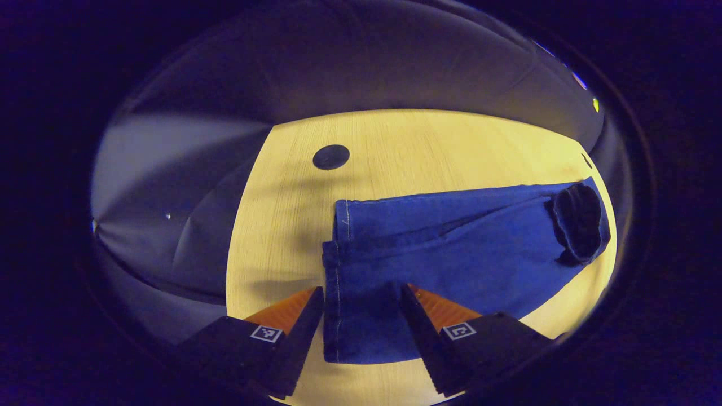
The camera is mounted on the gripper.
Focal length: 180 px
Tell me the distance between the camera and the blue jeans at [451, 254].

0.170 m

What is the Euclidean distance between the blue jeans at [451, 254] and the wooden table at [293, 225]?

0.187 m

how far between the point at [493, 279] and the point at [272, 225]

0.280 m

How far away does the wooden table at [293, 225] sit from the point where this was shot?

0.211 m

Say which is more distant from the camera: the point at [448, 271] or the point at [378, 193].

the point at [378, 193]

